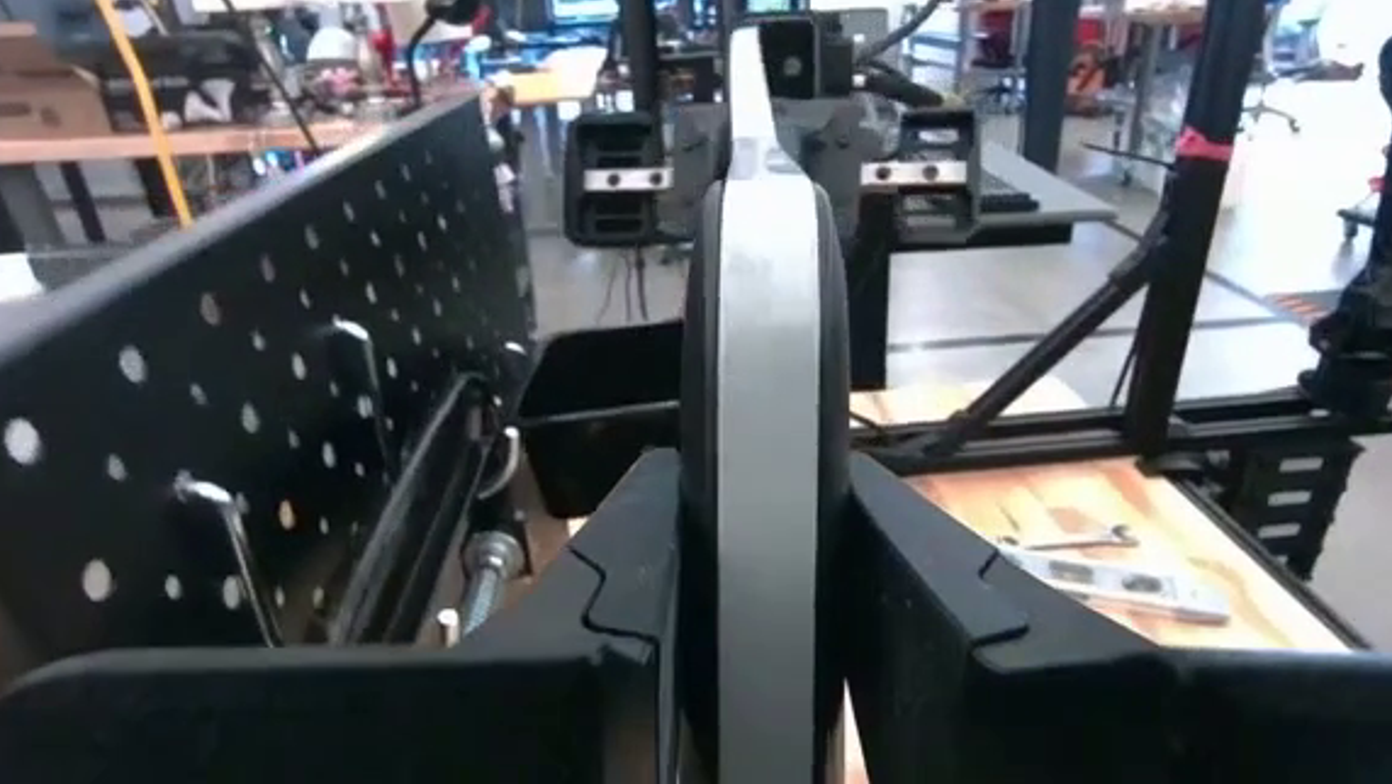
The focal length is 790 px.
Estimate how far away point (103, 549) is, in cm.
13.0
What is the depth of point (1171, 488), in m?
0.777
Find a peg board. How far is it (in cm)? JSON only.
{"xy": [176, 371], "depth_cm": 15.3}
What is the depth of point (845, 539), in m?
0.085
